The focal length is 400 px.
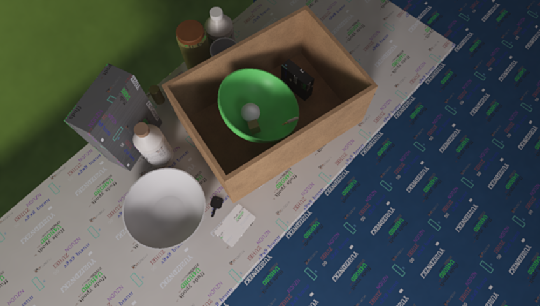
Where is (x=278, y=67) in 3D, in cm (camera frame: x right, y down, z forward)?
(2.3, -22.6, 105.4)

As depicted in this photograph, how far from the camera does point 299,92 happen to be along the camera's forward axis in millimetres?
999

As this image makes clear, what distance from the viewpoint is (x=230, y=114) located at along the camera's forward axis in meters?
0.89

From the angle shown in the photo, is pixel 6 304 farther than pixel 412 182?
No

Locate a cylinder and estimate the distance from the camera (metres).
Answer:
[156,94], 0.976 metres

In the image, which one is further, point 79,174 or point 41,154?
point 41,154

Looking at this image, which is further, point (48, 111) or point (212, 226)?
point (48, 111)

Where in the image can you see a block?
(254, 126)

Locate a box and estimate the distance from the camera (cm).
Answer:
(297, 80), 96.1 cm

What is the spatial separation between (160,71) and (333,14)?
28.68 inches

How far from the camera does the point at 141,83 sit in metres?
1.48

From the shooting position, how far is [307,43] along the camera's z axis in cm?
100.7

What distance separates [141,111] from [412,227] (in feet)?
4.50

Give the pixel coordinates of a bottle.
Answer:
[152, 145]

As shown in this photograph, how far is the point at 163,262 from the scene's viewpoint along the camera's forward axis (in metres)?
0.88

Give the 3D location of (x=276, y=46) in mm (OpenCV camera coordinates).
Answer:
(15, -261, 969)

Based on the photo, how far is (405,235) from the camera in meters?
1.78

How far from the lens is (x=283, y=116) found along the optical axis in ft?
3.04

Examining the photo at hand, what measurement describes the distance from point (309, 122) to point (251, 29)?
0.32 meters

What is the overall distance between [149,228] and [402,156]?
1.38 metres

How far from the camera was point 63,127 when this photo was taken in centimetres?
132.3
